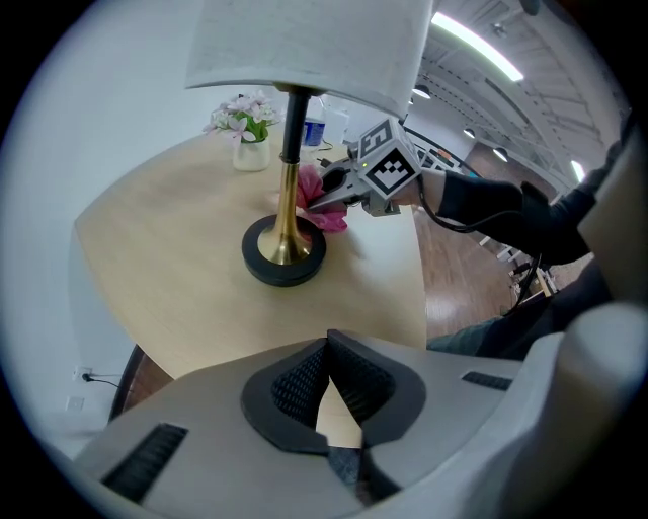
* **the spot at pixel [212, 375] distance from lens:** 5.1 cm
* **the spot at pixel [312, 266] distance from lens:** 21.9 cm
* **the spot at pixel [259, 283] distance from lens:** 20.5 cm
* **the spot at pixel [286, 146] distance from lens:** 11.9 cm
